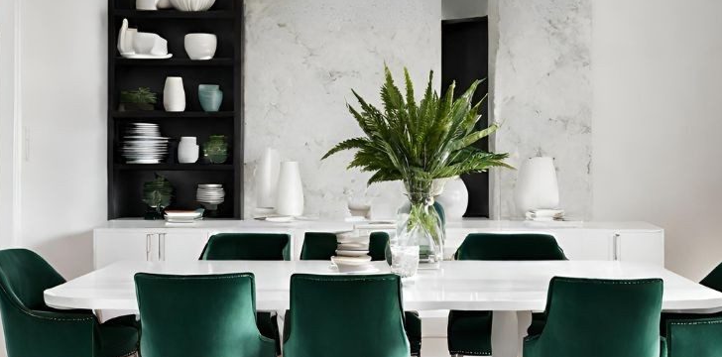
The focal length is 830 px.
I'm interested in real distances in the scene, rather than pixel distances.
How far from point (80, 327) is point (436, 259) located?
1.49 metres

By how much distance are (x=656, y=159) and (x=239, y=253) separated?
9.59ft

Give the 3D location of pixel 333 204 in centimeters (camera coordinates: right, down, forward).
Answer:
(-18, 18, 564)

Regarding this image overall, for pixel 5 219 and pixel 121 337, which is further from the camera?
pixel 5 219

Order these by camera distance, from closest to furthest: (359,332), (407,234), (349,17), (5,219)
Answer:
(359,332)
(407,234)
(5,219)
(349,17)

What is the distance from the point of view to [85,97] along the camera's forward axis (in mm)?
5343

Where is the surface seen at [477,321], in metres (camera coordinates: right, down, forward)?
(0.53, 0.66, 3.79)

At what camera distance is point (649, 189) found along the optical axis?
554cm

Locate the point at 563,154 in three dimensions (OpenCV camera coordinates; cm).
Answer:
(136, -16, 556)

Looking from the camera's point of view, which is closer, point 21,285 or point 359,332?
point 359,332

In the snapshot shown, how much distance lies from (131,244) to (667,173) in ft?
11.5

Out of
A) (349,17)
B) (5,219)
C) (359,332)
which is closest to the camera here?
(359,332)

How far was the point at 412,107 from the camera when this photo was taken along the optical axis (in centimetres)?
320

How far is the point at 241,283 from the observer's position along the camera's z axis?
2.73 metres

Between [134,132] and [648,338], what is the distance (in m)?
3.87

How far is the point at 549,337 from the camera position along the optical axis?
2.74m

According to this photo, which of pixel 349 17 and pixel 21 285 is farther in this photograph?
pixel 349 17

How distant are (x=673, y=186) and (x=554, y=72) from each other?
109cm

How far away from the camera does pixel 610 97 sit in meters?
5.56

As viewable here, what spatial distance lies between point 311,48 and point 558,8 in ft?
5.50

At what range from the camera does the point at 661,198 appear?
553 centimetres

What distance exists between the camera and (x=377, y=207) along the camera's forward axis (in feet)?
18.5

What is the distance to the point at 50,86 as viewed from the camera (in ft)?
16.6
